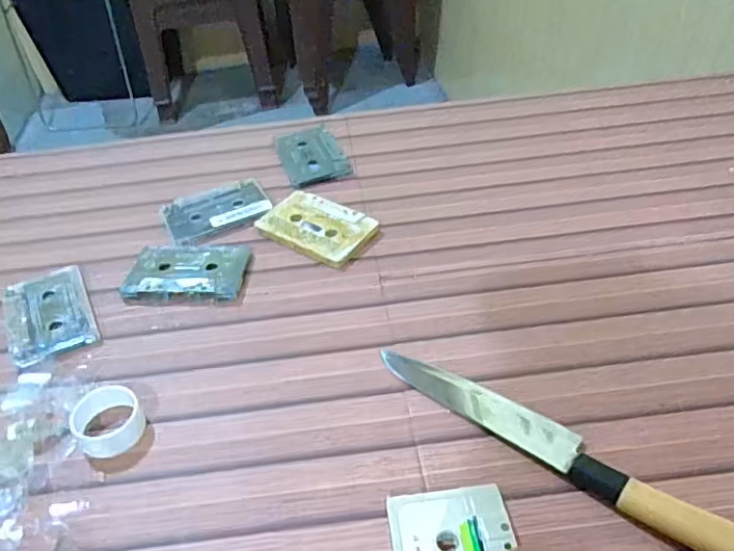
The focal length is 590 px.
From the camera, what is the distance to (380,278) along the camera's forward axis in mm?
486

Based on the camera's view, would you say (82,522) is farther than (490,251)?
No

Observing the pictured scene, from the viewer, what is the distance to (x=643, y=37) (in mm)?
1075

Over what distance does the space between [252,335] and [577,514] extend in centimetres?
24.9

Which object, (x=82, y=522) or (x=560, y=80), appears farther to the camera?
(x=560, y=80)

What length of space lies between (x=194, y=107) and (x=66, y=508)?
2.24 metres

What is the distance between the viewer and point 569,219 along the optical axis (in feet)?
1.73

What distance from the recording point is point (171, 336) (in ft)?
1.48

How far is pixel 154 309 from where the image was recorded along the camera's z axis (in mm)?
471

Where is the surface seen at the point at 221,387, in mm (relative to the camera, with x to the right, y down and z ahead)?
(-102, 78, 407)

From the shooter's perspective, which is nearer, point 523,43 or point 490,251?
point 490,251

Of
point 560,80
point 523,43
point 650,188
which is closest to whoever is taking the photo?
point 650,188

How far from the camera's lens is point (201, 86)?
2413mm

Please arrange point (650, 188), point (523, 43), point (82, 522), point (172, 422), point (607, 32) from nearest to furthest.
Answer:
1. point (82, 522)
2. point (172, 422)
3. point (650, 188)
4. point (607, 32)
5. point (523, 43)

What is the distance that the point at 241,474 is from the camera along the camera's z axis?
356 mm

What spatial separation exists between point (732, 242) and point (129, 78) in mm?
2338

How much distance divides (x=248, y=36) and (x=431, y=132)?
1.92 meters

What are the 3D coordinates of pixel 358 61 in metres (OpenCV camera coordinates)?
(-0.038, -0.922, 2.537)

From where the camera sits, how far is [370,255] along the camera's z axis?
0.51 metres

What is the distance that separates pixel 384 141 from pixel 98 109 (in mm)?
2110

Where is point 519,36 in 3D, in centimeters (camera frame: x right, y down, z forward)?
(41.7, -65.4, 163.2)

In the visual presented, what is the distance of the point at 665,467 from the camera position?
353 mm

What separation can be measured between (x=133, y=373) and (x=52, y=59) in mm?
2514
